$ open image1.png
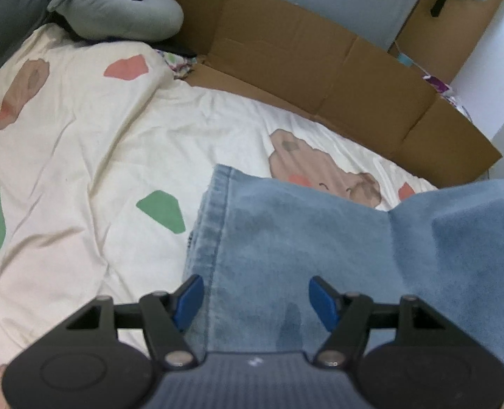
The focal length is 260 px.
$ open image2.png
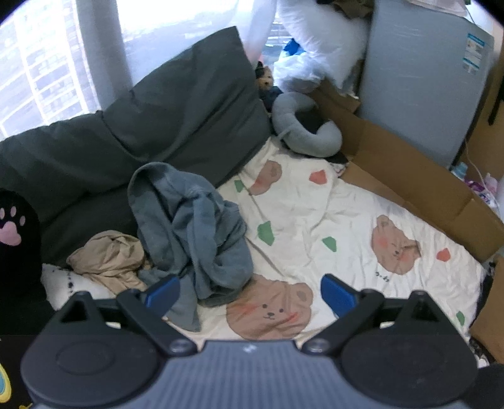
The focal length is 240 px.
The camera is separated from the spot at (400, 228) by 685 millimeters.
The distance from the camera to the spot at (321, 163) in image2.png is 795 millimeters.
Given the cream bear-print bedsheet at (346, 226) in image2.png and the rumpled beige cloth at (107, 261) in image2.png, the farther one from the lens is the cream bear-print bedsheet.
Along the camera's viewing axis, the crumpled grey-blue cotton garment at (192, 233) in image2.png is 486 millimeters out.
